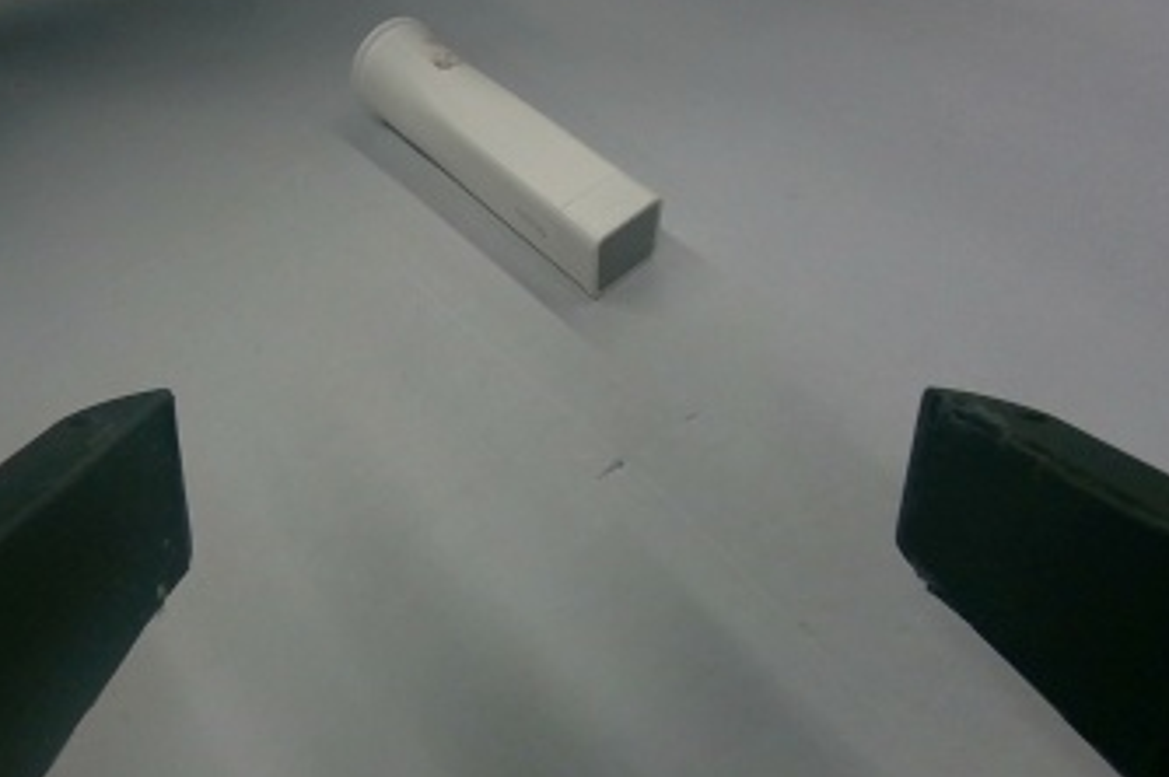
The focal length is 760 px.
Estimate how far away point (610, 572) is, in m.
0.136
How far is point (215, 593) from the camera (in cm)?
14.4
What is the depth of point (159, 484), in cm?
8.6
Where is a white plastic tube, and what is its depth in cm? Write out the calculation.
Position in the image: (572, 204)
Edges: (469, 192), (534, 114)
Size in the image = √((534 - 469)² + (192 - 114)²) = 102 px
Real size ≈ 2.3 cm
Distance = focal length × real size / size in the image = 760 × 2.3 / 102 = 17.1 cm
